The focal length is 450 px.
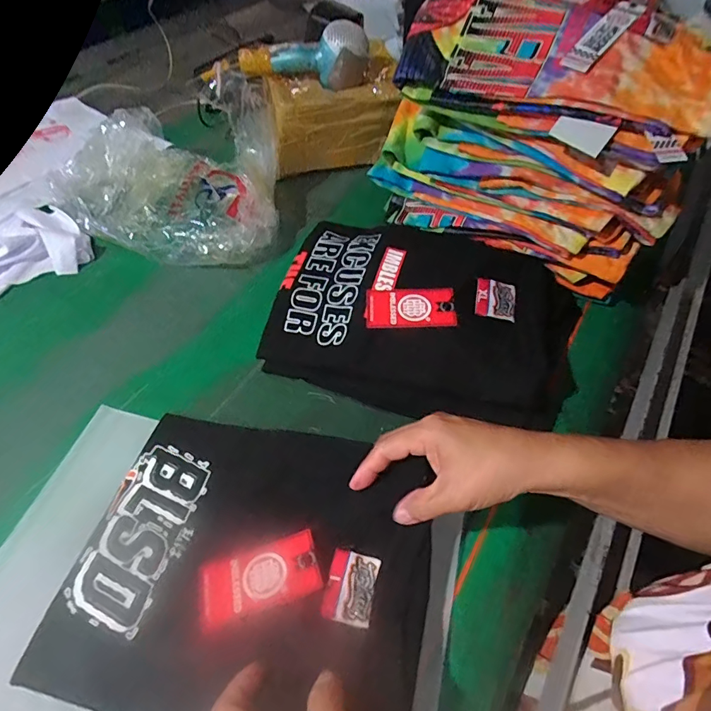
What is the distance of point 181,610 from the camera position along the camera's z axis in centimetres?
34.1

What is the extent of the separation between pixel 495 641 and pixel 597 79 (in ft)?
1.589

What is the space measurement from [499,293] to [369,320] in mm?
138

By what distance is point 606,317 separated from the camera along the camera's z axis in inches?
21.08

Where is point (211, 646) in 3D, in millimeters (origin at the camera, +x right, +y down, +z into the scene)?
(-102, 205, 320)

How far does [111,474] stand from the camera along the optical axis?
1.415ft

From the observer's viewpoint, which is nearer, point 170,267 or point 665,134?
point 665,134

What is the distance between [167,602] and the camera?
346 millimetres

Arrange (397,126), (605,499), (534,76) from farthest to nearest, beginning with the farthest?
(397,126) > (534,76) > (605,499)

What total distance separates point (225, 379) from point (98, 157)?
451 mm

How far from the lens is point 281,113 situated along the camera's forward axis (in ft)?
2.112

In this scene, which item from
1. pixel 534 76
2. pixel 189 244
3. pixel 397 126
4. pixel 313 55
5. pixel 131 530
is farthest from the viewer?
pixel 313 55

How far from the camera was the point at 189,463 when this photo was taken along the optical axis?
0.422 m

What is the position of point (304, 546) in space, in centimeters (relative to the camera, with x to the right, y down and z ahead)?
(-4.0, 14.9, 35.5)

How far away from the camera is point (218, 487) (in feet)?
1.336

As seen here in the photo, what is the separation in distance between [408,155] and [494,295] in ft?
0.671

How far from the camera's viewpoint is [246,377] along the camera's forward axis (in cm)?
49.2

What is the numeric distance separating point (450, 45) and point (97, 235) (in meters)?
0.504

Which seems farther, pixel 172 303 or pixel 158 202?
pixel 158 202

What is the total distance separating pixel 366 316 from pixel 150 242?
13.10 inches

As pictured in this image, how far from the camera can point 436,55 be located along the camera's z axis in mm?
455

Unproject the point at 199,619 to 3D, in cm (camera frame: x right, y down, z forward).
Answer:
(-11.4, 19.4, 33.3)

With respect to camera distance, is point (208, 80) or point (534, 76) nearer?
point (534, 76)
